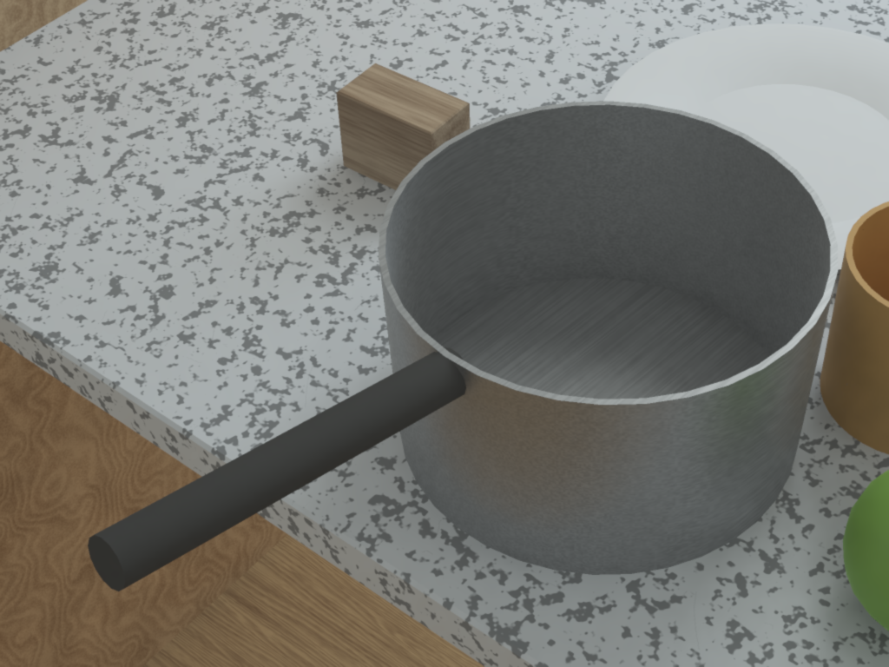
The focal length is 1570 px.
1. Quick one: the block at <394, 123> nearer the lens than pixel <245, 31>? Answer yes or no.
Yes
2. Quick one: pixel <63, 662> nearer the lens than the pot at <569, 306>? Answer yes or no.
No
3. Quick one: pixel <458, 127> nearer the lens than pixel <342, 446>? Answer yes or no.
No
4. Quick one: pixel <12, 207> nearer the lens than pixel <25, 489>? Answer yes or no.
Yes
5. Pixel <99, 116> is how far from the camera? No need to be exact. Write numbers in words.
Nine hundred fifty-six millimetres
6. What is the true 3D distance from pixel <25, 489> to the pot at <569, 306>? No need to be exact. Write numbers in words.
Five hundred seventy-seven millimetres
